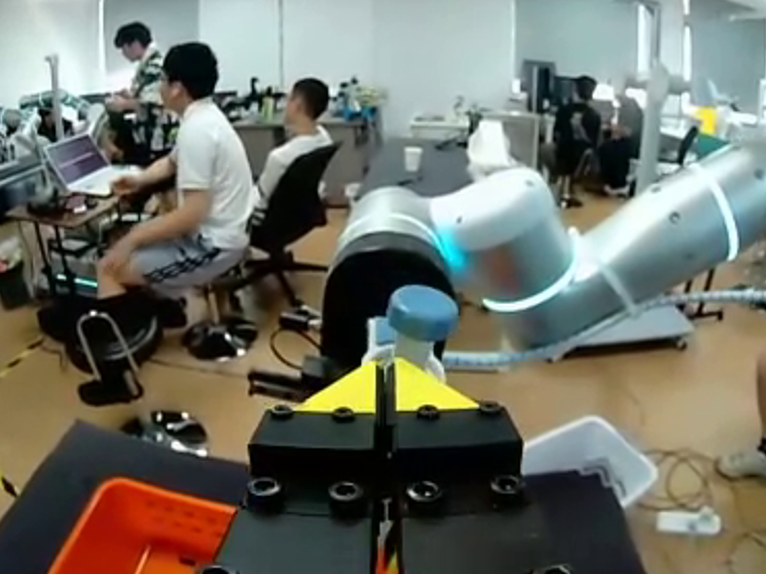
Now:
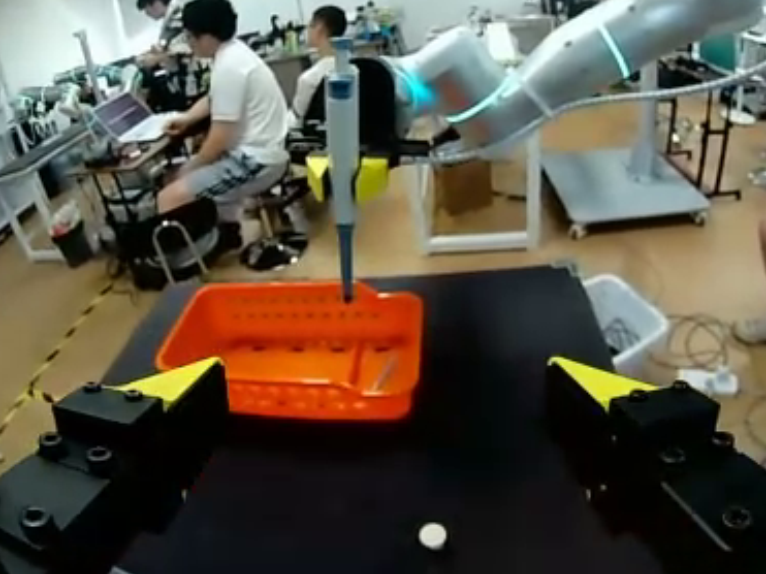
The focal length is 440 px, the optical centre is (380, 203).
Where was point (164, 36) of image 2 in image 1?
[137, 80]
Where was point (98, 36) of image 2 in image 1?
[74, 63]
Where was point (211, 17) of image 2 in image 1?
[194, 67]
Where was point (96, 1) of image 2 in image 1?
[81, 25]
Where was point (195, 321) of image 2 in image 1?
[102, 520]
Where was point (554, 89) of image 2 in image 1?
[643, 277]
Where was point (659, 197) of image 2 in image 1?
[642, 319]
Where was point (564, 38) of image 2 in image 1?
[665, 204]
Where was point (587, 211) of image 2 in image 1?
hidden
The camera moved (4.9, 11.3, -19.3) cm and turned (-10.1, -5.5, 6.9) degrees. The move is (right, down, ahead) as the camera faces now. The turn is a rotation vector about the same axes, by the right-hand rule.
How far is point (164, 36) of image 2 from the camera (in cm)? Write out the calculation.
Match in image 1: (137, 80)
Lens distortion: too large to triangulate
Estimated depth ≈ 257.0 cm
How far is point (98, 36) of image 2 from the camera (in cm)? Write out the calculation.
Match in image 1: (74, 63)
Lens distortion: too large to triangulate
Estimated depth ≈ 482.1 cm
